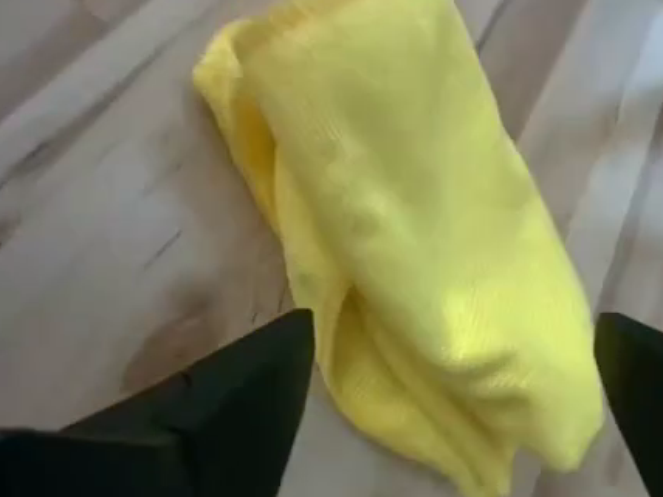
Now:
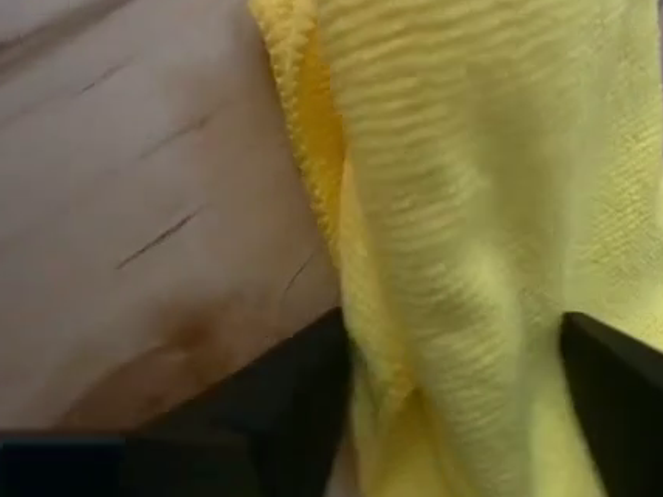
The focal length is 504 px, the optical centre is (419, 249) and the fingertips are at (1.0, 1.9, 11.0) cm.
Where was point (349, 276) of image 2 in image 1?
[290, 242]
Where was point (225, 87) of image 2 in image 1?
[187, 140]
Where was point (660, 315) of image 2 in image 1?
[531, 237]
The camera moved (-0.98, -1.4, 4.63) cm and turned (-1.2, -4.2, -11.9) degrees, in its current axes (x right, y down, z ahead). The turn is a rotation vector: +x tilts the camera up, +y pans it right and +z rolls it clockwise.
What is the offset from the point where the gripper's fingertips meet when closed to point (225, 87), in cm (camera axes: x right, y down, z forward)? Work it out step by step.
Same point in image 1: (187, 140)
Lens distortion: small
Without the rotation = (187, 140) rotated by (1.2, 4.2, 11.9) degrees = (257, 91)
Shift in x = 257 - 225 = 32 px
Pixels from centre = 257 - 419 = -162 px
Depth = (focal length * move right - pixels from centre * move ahead) / shift = (504 * (-0.98) - (-162) * 4.63) / 32 = (-493.92 - (-750.06)) / 32 = 256.14 / 32 = 8.0 cm
Right of the camera = (x - centre x) * depth / focal length = (225 - 419) * 8.0 / 504 = -3.1 cm
Down from the camera = (y - centre y) * depth / focal length = (87 - 249) * 8.0 / 504 = -2.6 cm
From the fingertips = (right, down, depth) - fingertips = (-3.1, -2.6, 8.0) - (1.0, 1.9, 11.0) = (-4.1, -4.5, -3.0) cm
Would the fingertips close on that exact spot? no
